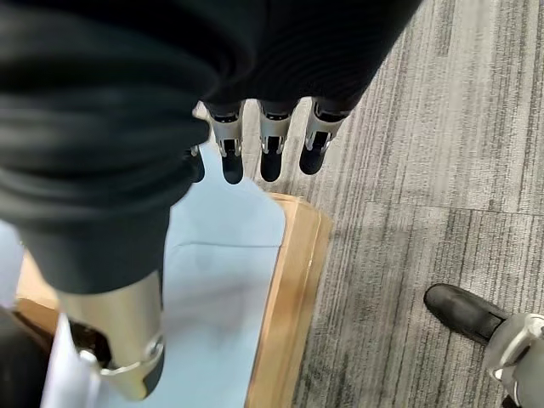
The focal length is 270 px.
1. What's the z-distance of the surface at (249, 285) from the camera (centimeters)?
32.3
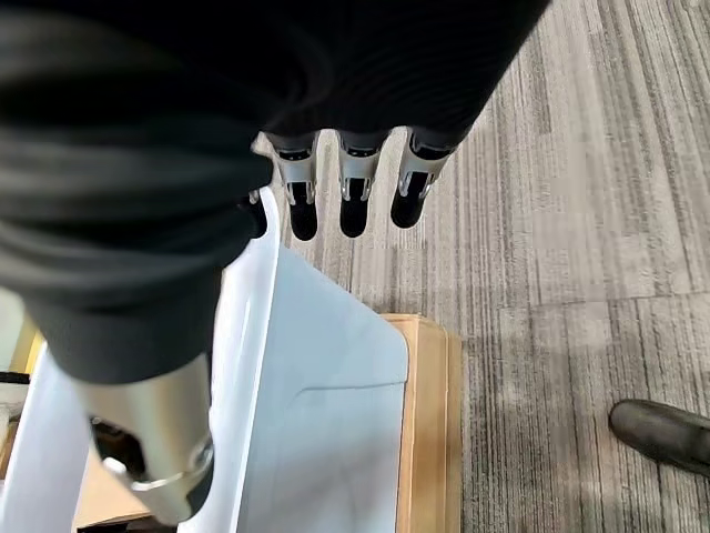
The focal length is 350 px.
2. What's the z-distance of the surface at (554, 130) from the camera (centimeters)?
57.4
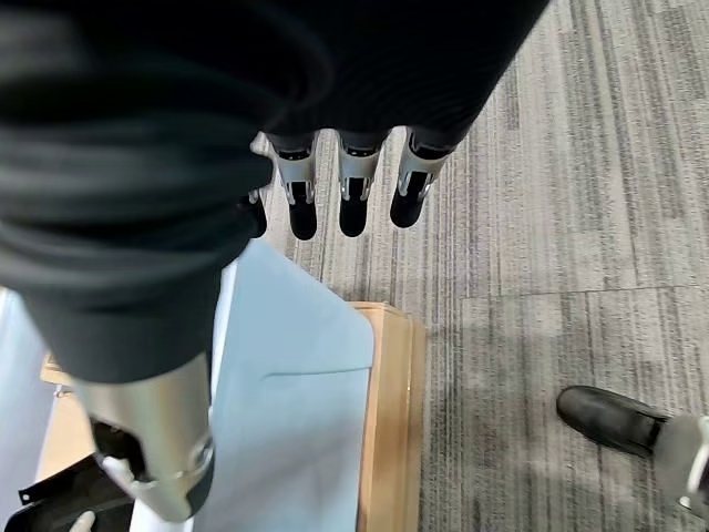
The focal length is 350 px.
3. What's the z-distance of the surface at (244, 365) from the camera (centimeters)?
21.8
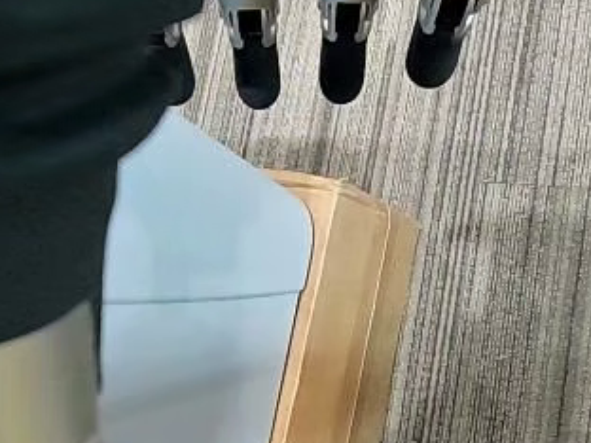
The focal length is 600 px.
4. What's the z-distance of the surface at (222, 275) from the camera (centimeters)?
30.4
